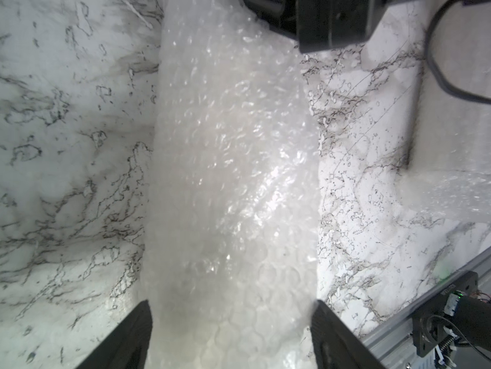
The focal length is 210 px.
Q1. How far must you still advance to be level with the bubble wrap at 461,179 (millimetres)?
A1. approximately 148 millimetres

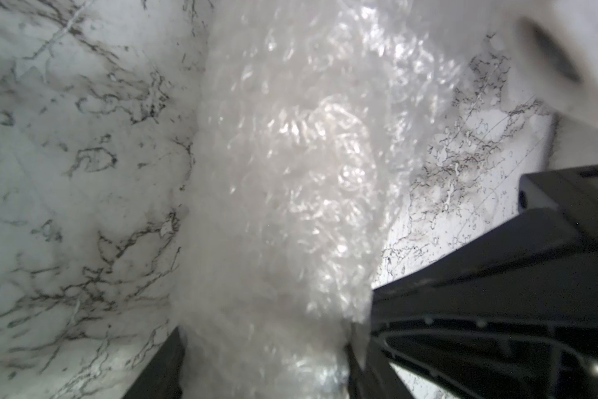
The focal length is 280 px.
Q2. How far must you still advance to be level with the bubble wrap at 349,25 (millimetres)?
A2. approximately 12 millimetres

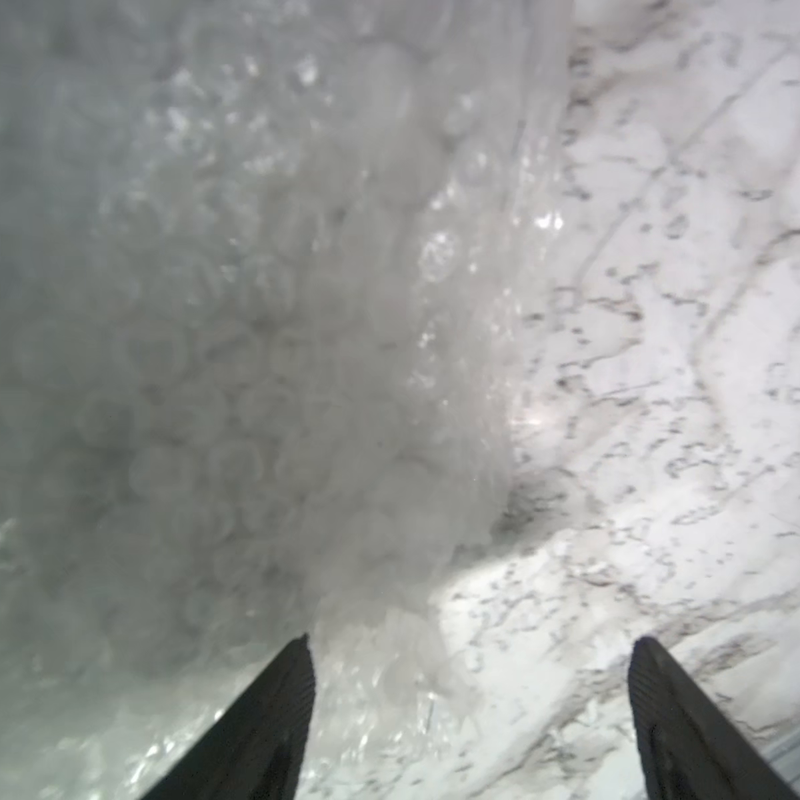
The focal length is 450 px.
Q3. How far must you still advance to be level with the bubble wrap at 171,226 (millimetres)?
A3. approximately 9 millimetres

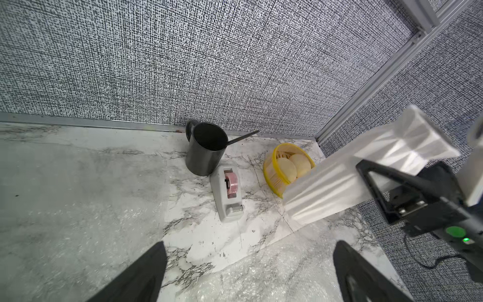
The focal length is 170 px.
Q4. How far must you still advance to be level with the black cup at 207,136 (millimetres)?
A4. approximately 310 millimetres

